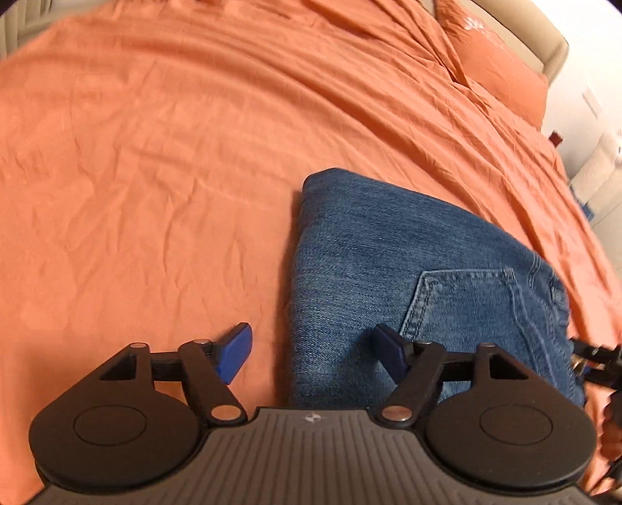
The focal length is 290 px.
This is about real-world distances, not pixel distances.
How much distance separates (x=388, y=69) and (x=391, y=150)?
302 mm

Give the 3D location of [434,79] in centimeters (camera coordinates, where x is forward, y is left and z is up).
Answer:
(55.7, -28.8, 43.4)

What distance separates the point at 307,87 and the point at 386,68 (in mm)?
273

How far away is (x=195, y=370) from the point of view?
0.254ft

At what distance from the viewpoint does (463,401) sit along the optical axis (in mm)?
59

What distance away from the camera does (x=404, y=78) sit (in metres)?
0.461

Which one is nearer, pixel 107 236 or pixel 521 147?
pixel 107 236

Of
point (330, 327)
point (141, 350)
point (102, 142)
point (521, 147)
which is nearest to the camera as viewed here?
point (141, 350)

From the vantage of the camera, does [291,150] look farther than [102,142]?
Yes

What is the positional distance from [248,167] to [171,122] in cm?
8.5

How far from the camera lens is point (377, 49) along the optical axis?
50.7 centimetres

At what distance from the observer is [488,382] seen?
0.065m

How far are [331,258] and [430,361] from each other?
0.086 metres

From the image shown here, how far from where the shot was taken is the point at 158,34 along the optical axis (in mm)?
248

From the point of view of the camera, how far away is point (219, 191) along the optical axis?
0.180 meters

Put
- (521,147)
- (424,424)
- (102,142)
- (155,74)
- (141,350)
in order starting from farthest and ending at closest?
(521,147) → (155,74) → (102,142) → (141,350) → (424,424)

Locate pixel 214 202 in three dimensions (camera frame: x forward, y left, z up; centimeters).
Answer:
(17.4, 6.4, 3.6)

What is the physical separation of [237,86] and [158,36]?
0.536 feet

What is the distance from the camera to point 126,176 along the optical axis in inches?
6.35

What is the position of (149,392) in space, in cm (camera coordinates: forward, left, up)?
(6.1, 4.3, -3.5)

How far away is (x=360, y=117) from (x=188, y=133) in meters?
0.200

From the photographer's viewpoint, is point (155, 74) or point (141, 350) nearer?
point (141, 350)

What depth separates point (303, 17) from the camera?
19.23 inches
